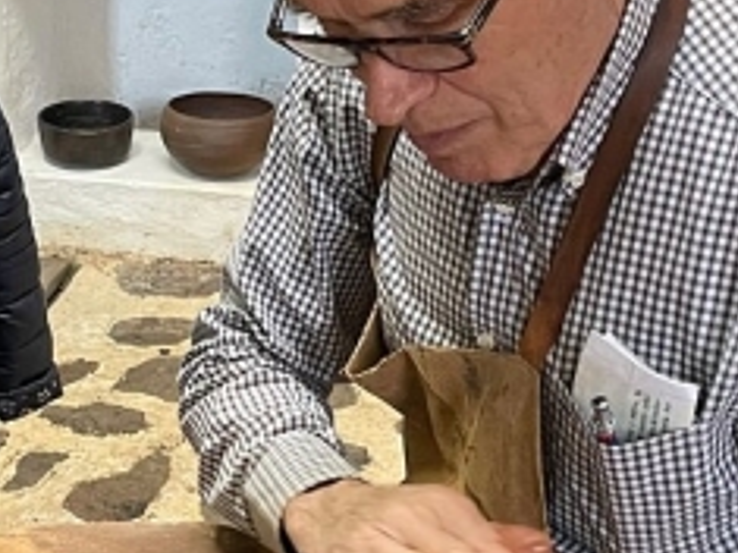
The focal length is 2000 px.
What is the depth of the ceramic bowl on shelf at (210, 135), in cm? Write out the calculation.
Opposite edges: (159, 129), (273, 129)
Actual span ≈ 25.8 cm
Apparent span = 273 − 159 = 114 px
Distance = focal length × actual span ÷ apparent span = 2000 × 25.8 ÷ 114 = 452.6 cm
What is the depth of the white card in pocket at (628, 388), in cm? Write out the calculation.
Opposite edges: (572, 389), (699, 389)
Actual span ≈ 9.9 cm
Apparent span = 699 − 572 = 127 px
Distance = focal length × actual span ÷ apparent span = 2000 × 9.9 ÷ 127 = 155.9 cm
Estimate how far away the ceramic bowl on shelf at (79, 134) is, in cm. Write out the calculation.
Opposite edges: (37, 130), (134, 130)
Actual span ≈ 22.5 cm
Apparent span = 134 − 37 = 97 px
Distance = focal length × actual span ÷ apparent span = 2000 × 22.5 ÷ 97 = 463.9 cm
